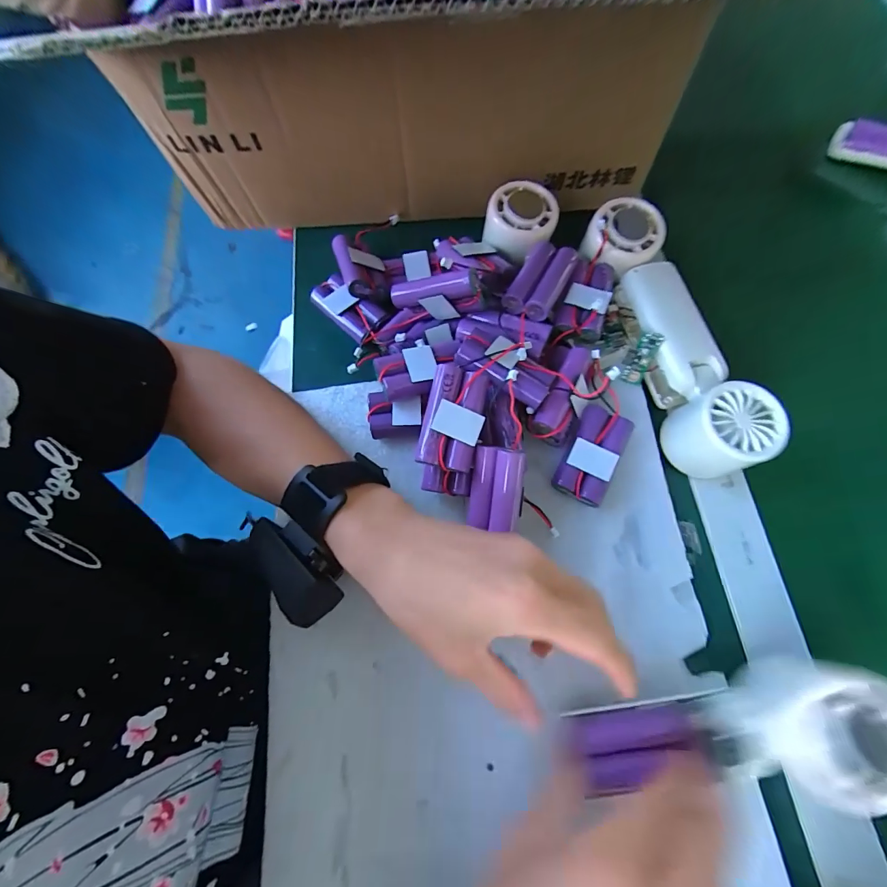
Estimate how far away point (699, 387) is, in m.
0.27
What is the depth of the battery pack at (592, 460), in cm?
28.8
